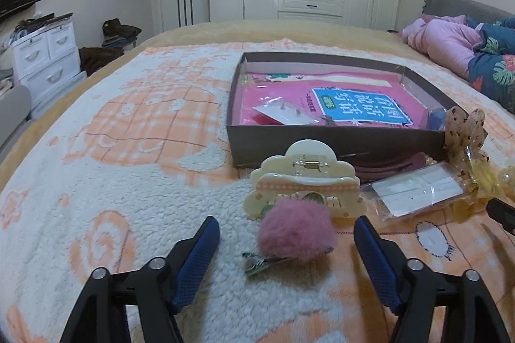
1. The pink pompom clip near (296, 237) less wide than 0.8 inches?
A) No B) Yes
A) No
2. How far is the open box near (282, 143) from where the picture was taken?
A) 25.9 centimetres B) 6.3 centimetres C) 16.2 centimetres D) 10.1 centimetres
C) 16.2 centimetres
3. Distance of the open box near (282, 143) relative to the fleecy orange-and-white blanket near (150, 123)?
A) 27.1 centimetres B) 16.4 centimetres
B) 16.4 centimetres
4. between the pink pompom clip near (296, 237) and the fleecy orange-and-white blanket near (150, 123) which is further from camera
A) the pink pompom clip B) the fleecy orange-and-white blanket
B) the fleecy orange-and-white blanket
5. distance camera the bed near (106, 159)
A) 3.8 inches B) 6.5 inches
B) 6.5 inches
